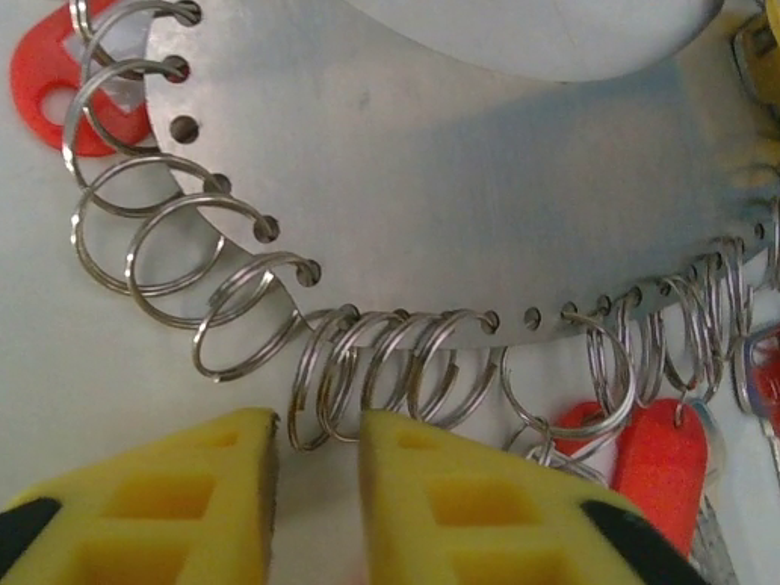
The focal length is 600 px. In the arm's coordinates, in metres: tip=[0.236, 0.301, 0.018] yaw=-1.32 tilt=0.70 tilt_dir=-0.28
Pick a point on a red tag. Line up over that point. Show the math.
Red tag: at (662, 449)
Spot straight below the gripper: (307, 431)
Error right in the picture ≈ 0.075 m
Error up in the picture ≈ -0.009 m
Picture right, in the arm's axes = (cos(yaw), sin(yaw)) = (cos(-1.32), sin(-1.32)) = (0.248, -0.969)
Picture up, in the arm's axes = (-sin(yaw), cos(yaw)) = (0.969, 0.248)
Move = error right × picture right + error up × picture up = 0.075 × (0.248, -0.969) + (-0.009) × (0.969, 0.248) = (0.010, -0.075) m
Target = tip + move = (0.236, 0.301) + (0.010, -0.075) = (0.246, 0.226) m
Distance to move = √(0.010² + (-0.075)²) = 0.076 m
Lined up to begin with (within 0.02 m)? 0.076 ≥ 0.02, so no
